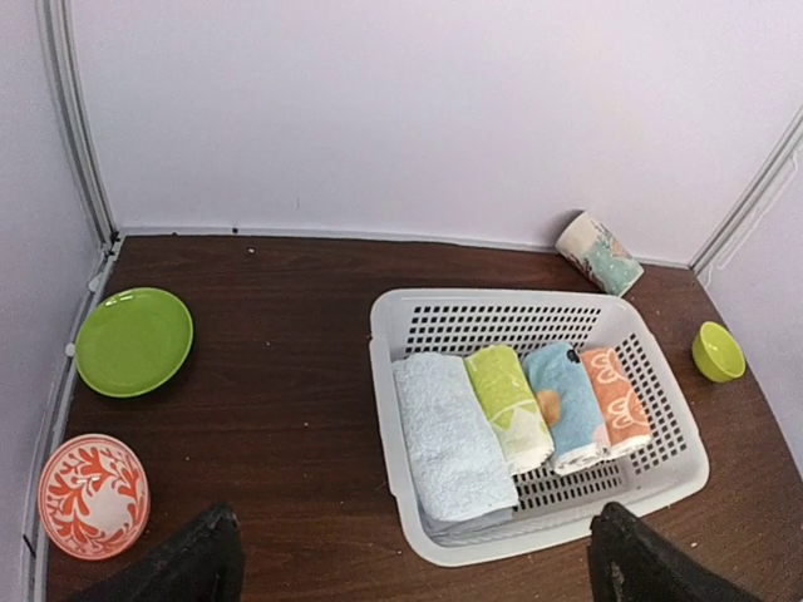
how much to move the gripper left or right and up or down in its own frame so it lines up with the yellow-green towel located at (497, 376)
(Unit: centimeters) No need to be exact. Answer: 9 centimeters right, 15 centimeters down
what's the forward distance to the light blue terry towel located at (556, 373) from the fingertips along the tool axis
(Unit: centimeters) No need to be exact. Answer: 31 centimeters
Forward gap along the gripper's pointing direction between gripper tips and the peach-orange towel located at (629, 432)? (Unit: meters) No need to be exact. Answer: 0.27 meters
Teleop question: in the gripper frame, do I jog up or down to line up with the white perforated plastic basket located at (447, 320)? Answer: down
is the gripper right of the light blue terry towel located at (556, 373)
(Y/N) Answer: N
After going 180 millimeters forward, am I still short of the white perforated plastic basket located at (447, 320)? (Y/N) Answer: Y
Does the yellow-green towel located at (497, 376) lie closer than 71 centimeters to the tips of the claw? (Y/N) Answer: Y
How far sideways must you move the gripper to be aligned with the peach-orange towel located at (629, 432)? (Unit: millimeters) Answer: 245 millimeters right
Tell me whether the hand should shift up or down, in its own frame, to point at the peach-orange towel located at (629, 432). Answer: down
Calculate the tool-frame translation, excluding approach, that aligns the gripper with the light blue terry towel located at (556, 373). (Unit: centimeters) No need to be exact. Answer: 15 centimeters right, 15 centimeters down
